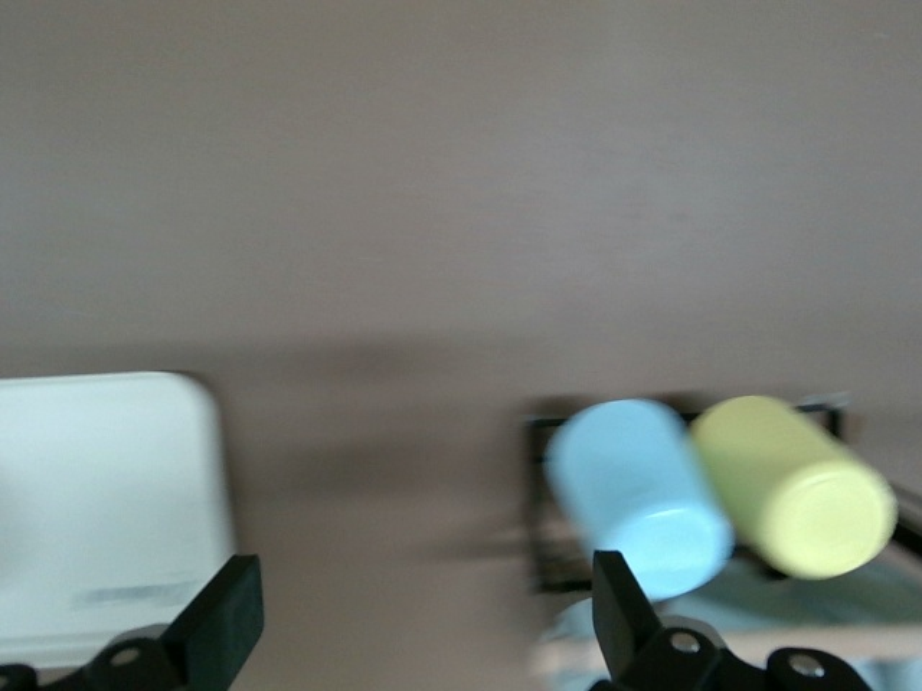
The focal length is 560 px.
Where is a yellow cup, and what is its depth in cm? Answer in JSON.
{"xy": [811, 507], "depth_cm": 24.5}
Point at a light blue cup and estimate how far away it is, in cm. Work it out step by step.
Location: (625, 478)
Edges: (595, 406), (680, 594)
Apparent span = sqrt((680 - 595)**2 + (594 - 406)**2) = 206 px
Physical span ~ 10.4 cm
Distance = focal length * physical span / apparent span = 560 * 10.4 / 206 = 28.3 cm
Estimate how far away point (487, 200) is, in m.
0.38
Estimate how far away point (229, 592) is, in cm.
13.0
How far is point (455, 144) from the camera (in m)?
0.38
